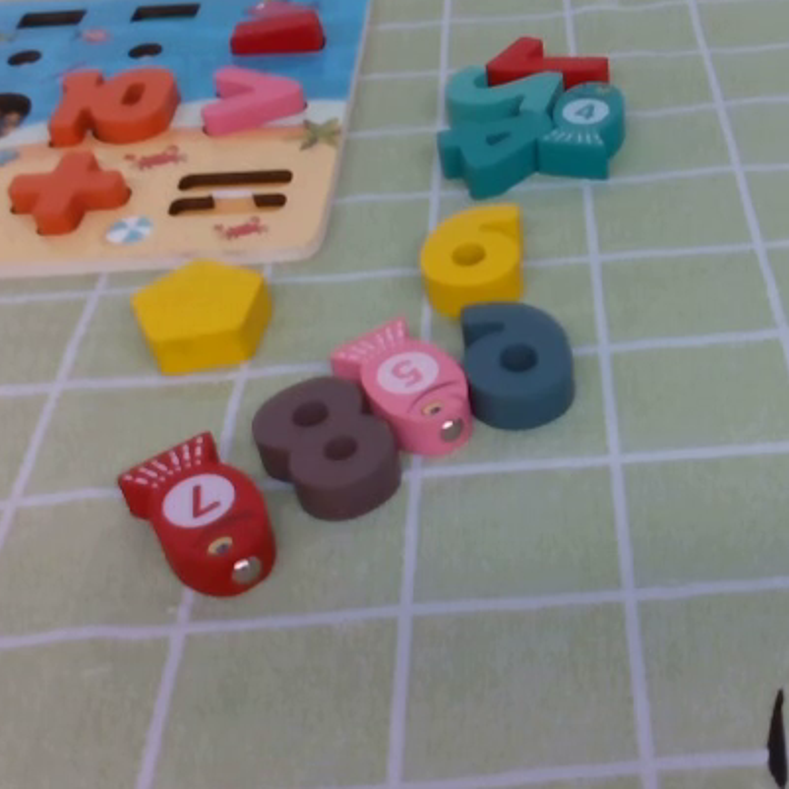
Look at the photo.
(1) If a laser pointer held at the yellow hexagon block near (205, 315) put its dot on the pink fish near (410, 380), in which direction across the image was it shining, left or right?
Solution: Right
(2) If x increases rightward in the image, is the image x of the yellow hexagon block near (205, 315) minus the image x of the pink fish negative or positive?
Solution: Negative
